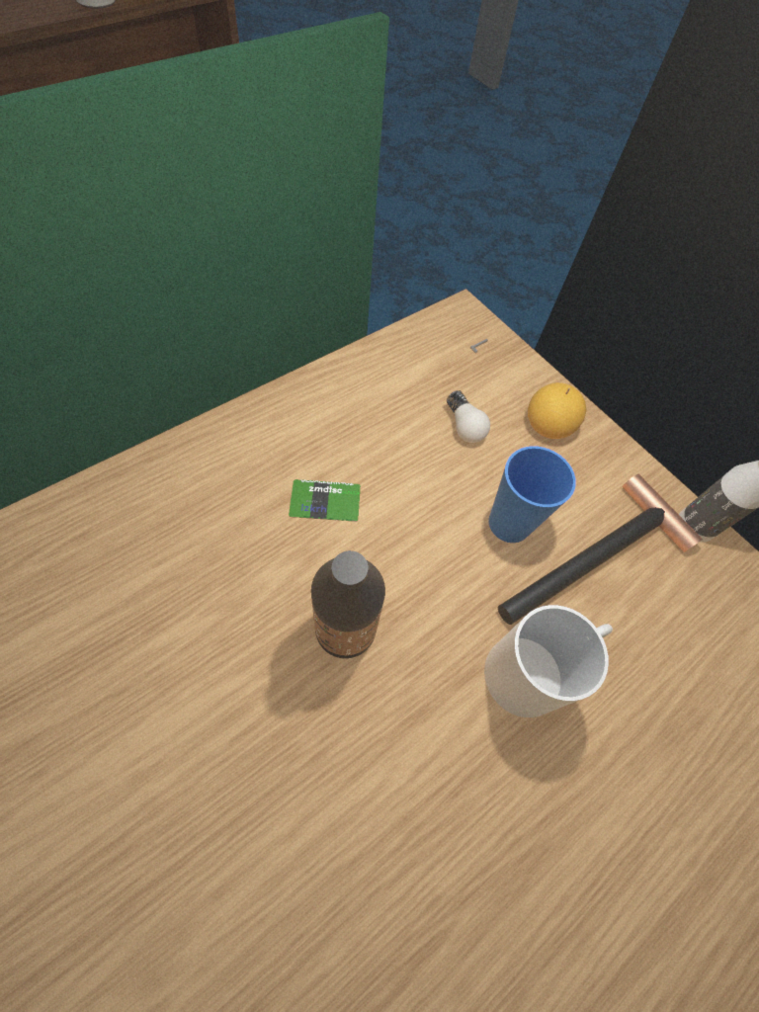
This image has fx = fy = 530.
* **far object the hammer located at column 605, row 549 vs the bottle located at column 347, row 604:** the hammer
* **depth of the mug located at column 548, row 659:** 58.8 cm
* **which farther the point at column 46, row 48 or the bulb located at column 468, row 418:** the point at column 46, row 48
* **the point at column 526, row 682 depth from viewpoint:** 47.6 cm
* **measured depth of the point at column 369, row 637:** 53.5 cm
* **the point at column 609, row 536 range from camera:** 65.0 cm
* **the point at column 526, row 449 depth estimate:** 58.8 cm
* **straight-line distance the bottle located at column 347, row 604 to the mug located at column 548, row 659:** 26.7 cm
